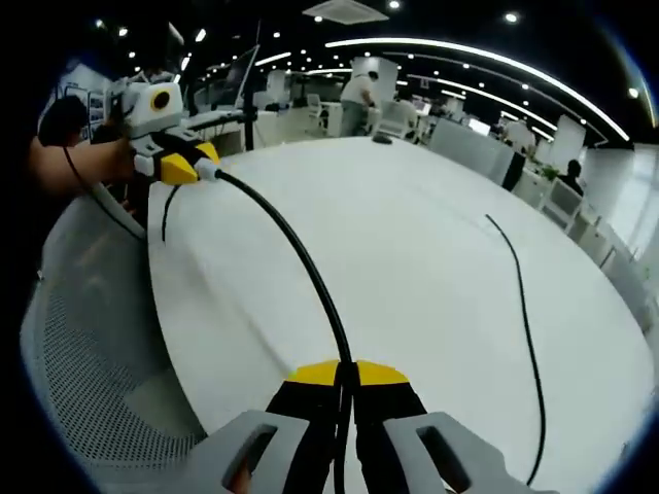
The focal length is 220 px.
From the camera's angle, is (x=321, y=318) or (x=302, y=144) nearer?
(x=321, y=318)

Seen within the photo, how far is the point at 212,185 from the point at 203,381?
0.411 metres

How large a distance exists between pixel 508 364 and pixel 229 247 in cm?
40.1

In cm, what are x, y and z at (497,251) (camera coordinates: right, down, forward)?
(32.5, -0.6, 35.7)

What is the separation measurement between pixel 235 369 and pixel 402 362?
0.157 metres

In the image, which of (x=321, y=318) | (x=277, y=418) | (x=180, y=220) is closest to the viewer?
(x=277, y=418)

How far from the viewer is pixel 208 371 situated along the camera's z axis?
15.2 cm

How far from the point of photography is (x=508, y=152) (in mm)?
740

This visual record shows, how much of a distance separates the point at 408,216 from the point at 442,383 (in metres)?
0.303

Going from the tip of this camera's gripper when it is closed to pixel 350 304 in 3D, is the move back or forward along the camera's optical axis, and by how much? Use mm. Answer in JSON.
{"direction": "forward", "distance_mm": 109}

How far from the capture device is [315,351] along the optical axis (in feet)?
0.617

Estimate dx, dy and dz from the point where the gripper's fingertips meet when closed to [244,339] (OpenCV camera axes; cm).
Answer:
(-9.5, 2.0, 6.0)

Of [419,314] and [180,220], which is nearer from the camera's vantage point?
[419,314]

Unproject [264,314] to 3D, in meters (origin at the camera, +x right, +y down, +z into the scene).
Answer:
(-0.077, 0.062, 0.210)

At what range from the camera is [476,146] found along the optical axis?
2.789ft

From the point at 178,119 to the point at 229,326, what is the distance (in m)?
0.274

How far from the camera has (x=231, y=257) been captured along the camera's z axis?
26.2cm

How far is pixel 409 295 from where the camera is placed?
0.252 metres

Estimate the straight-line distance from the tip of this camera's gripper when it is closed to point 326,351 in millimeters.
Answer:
72

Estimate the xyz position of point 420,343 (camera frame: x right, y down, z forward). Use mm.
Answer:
(86, 94, 204)

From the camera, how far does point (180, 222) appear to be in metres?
0.302

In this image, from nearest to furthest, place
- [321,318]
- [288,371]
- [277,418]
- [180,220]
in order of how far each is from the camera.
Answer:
1. [277,418]
2. [288,371]
3. [321,318]
4. [180,220]

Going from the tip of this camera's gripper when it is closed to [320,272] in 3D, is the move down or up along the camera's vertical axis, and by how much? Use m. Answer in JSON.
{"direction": "up", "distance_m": 0.040}

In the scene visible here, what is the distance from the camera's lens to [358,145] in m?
0.772

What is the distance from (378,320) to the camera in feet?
0.729

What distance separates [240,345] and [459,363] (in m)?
0.226

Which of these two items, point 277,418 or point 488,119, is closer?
point 277,418
